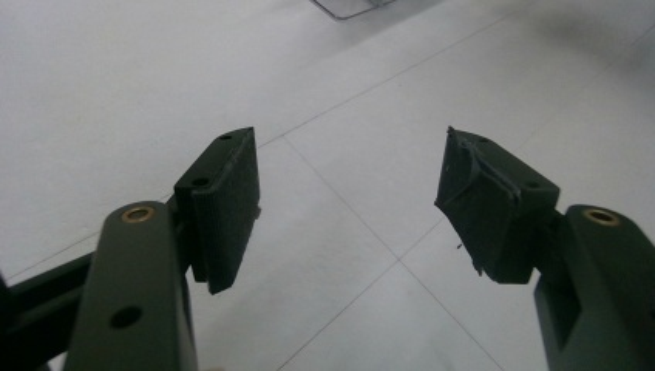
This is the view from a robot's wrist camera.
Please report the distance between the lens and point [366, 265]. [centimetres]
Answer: 15.6 centimetres.
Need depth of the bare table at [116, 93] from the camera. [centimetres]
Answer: 18.8 centimetres.
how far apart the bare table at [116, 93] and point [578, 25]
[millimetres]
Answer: 395 millimetres.
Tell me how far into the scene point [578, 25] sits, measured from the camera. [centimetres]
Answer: 31.8 centimetres.
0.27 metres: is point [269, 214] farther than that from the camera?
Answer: No.
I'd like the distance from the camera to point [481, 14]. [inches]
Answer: 11.8 inches.
